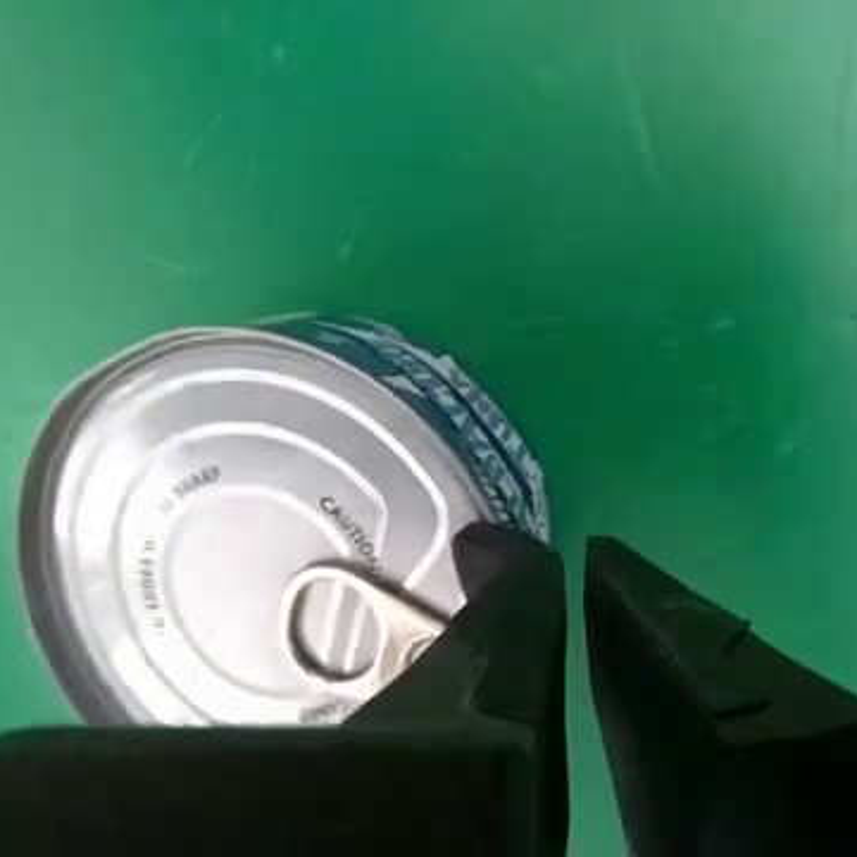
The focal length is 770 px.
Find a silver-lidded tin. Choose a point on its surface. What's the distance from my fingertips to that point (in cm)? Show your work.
Where the fingertips would meet: at (574, 564), depth ≈ 10.9 cm
Silver-lidded tin: at (267, 451), depth ≈ 11.4 cm
Forward = object depth − fingertip depth = 11.4 − 10.9 = 0.5 cm
Right of the fingertips ≈ -4.5 cm
Down from the fingertips ≈ -1.6 cm
Straight-line distance = √(forward² + right² + down²) = √(0.5² + (-4.5)² + (-1.6)²) = 4.8 cm
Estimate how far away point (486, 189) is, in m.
0.120
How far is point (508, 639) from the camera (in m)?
0.072
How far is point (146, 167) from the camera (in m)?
0.134
